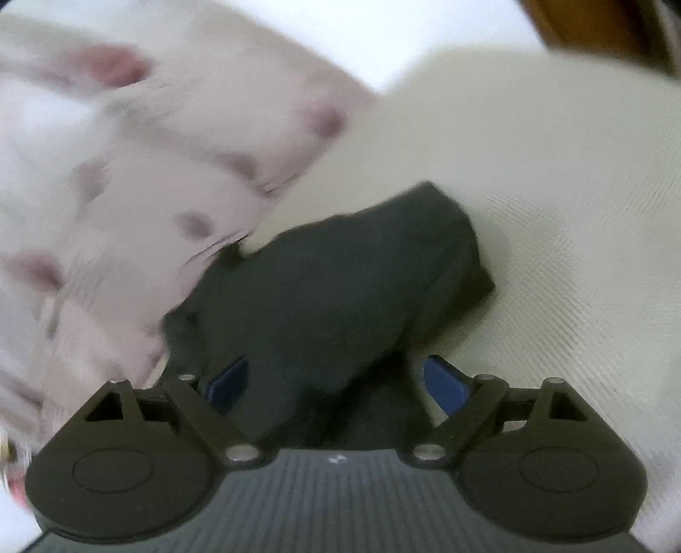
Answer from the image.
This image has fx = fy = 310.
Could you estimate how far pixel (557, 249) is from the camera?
14.3 cm
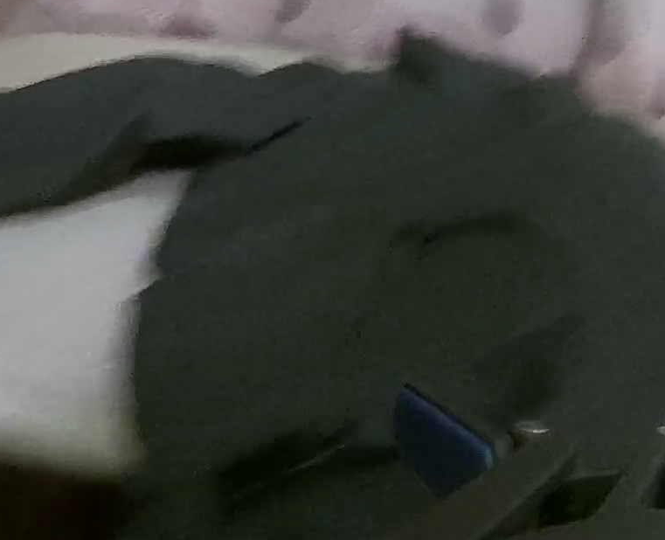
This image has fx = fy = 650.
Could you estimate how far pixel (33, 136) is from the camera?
37.6 cm
